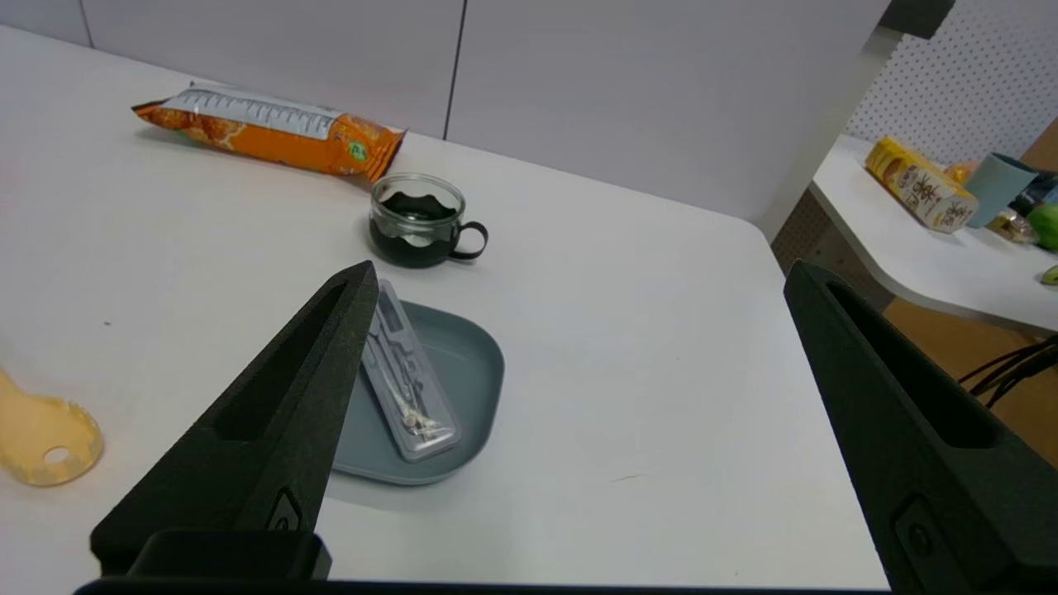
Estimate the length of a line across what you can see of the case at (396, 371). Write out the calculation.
Real size ≈ 3.6 cm
Edges: (372, 384), (427, 357)
Apparent size = √((427 - 372)² + (384 - 357)²) = 61 px
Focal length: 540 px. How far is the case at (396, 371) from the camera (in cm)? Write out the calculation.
Depth = focal length × real size / apparent size = 540 × 3.6 / 61 = 31.9 cm
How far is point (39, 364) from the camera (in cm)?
29.8
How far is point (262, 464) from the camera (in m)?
0.068
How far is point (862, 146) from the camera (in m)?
1.054
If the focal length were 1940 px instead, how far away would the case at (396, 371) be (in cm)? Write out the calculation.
Depth = focal length × real size / apparent size = 1940 × 3.6 / 61 = 114.5 cm
